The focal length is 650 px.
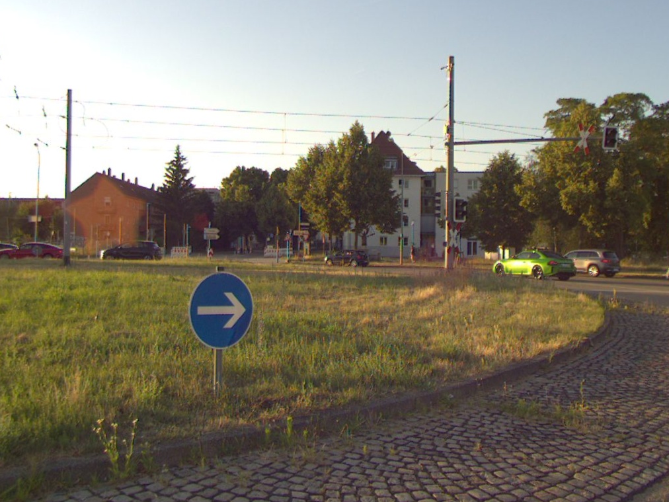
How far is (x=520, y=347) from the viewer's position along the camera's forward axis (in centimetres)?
777

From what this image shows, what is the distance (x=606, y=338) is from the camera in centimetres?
943

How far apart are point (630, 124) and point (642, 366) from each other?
48.3 metres

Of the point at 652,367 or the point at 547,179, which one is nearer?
the point at 652,367

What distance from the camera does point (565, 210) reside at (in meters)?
48.9

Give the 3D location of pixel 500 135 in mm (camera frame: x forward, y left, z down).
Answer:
(27296, -6809, -4604)

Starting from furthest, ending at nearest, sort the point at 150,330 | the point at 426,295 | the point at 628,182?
1. the point at 628,182
2. the point at 426,295
3. the point at 150,330

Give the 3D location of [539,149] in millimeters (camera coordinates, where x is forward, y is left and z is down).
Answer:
(53389, -16459, -7918)

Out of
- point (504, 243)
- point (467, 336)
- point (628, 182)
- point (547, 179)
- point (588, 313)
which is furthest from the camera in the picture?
point (504, 243)

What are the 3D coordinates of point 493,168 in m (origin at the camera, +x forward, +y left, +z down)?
(61.07, -14.60, -7.32)

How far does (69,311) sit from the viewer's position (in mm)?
8627

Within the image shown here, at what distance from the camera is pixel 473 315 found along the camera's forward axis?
11084mm

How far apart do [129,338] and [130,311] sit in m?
2.04

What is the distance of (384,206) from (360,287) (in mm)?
41036

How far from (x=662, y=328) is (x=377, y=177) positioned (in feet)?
154

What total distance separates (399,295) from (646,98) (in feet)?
159

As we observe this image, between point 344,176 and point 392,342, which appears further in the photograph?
point 344,176

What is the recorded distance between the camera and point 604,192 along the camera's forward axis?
4531 centimetres

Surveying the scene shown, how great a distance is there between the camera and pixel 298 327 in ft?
26.3

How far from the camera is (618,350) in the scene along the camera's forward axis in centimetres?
843

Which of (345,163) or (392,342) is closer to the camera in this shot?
(392,342)

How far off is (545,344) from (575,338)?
879mm

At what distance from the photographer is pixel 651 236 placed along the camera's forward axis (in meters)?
62.3
